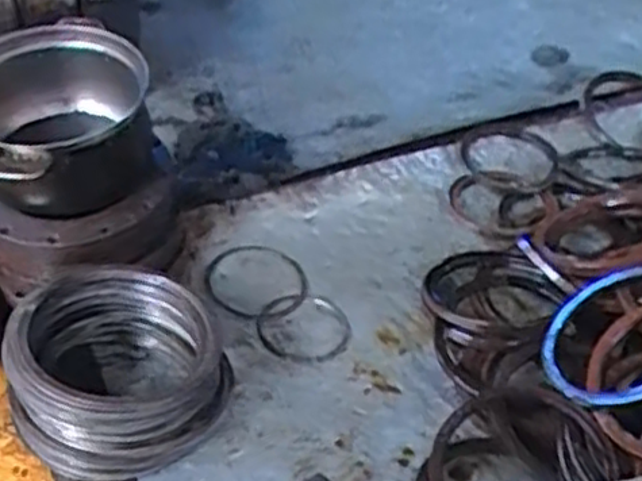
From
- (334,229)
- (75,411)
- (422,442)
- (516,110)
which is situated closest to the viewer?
(75,411)

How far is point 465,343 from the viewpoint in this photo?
1.156 meters

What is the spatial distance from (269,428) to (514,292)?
0.419 metres

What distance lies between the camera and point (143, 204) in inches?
44.82

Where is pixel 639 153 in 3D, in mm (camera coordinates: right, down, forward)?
(554, -151, 1570)

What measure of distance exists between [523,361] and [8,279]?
27.56 inches

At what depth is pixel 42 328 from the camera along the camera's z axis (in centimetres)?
108.7

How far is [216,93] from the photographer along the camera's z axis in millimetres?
1910

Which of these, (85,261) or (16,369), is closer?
(16,369)

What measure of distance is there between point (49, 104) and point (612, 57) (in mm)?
1211

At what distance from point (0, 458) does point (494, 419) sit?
0.602 m

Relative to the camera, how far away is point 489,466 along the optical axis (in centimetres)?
103.4

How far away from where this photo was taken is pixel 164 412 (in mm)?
910

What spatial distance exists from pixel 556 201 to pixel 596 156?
0.590 feet

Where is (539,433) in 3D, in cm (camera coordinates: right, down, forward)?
(26.1, 23.1, 105.2)

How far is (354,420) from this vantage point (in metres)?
1.075

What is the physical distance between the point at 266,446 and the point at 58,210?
43.2cm

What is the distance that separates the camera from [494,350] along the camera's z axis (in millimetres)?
1144

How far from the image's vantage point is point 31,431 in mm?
931

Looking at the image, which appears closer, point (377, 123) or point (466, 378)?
point (466, 378)

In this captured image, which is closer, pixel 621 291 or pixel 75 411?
pixel 75 411

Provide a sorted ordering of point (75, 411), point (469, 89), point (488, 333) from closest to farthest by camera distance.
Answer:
point (75, 411) → point (488, 333) → point (469, 89)

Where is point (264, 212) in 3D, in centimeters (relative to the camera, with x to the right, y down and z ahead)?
(-9.3, -4.5, 141.8)
